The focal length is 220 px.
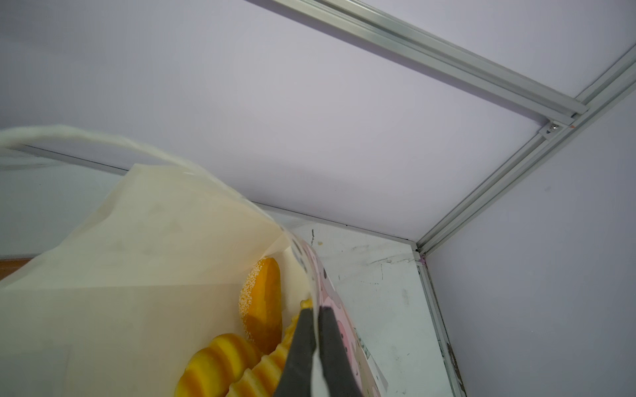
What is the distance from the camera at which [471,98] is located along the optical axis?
36.2 centimetres

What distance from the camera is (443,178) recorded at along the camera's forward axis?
0.478 meters

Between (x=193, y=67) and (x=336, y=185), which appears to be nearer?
(x=193, y=67)

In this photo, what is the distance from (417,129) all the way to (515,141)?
0.619ft

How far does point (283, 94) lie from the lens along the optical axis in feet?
1.213

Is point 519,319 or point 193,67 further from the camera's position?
point 519,319

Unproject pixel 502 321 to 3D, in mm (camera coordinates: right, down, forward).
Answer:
(350, 226, 411)

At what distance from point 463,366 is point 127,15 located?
0.824 meters

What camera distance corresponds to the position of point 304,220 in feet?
1.773

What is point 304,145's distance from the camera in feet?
1.428

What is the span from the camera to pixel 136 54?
1.114 ft

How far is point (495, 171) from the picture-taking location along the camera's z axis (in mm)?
461

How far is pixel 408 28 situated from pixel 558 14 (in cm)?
19.0

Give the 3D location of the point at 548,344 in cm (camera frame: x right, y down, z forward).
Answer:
(36.4, 22.3, 34.4)

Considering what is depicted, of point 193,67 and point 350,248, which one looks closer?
point 193,67

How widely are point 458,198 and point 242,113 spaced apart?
0.504m

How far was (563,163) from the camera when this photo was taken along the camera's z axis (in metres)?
0.373
